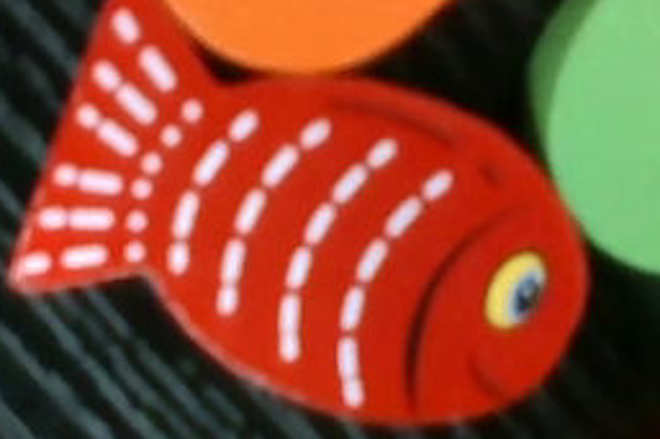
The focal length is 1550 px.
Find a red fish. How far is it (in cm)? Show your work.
Location: (330, 234)
Opposite edges: (59, 124), (573, 332)
Apparent size = sqrt((573 - 59)^2 + (332 - 124)^2) = 554 px
Physical size: about 3.8 cm
Depth = focal length * physical size / apparent size = 1550 * 3.8 / 554 = 10.6 cm
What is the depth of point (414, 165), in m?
0.105
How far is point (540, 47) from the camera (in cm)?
11.0
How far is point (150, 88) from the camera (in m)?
0.105
